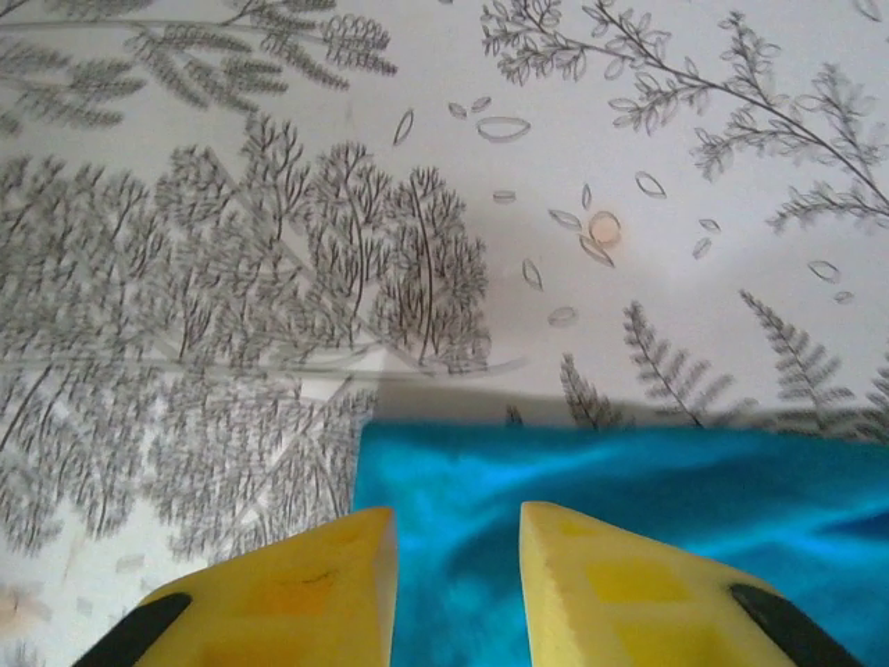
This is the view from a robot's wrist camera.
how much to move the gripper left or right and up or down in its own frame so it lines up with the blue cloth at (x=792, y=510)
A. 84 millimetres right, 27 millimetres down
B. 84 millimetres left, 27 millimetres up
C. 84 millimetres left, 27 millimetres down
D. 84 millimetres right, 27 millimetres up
A.
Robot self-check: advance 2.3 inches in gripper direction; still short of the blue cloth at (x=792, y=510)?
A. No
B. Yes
A.
